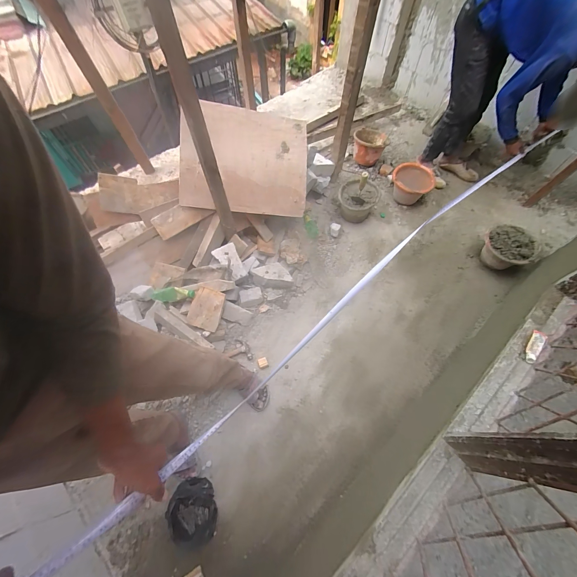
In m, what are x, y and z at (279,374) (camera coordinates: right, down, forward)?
(-0.042, 0.414, 1.331)

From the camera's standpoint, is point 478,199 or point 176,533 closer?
point 176,533

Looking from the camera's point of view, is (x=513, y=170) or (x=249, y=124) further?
(x=513, y=170)

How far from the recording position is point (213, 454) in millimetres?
1171

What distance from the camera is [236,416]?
1.236m

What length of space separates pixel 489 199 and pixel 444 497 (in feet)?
6.341

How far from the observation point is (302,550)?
3.442ft

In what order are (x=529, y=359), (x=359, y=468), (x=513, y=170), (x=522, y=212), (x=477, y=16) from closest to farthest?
(x=529, y=359), (x=359, y=468), (x=477, y=16), (x=522, y=212), (x=513, y=170)

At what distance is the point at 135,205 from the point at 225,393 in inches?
39.91

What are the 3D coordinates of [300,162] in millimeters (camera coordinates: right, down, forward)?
(68, -696, 1534)

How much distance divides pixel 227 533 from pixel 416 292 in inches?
55.70

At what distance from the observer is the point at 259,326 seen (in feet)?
4.664

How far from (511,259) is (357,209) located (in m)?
0.867

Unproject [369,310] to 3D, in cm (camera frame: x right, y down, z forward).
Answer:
(44.0, 12.1, 150.9)

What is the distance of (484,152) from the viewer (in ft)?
7.119

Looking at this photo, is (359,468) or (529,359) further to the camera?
(359,468)

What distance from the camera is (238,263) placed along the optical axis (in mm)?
1439

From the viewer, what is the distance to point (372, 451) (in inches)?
46.03

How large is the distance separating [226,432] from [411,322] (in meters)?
1.063

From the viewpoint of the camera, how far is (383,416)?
49.15 inches

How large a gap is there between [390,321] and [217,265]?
0.959 m

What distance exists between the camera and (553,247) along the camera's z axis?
68.26 inches

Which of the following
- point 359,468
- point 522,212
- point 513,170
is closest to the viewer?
point 359,468
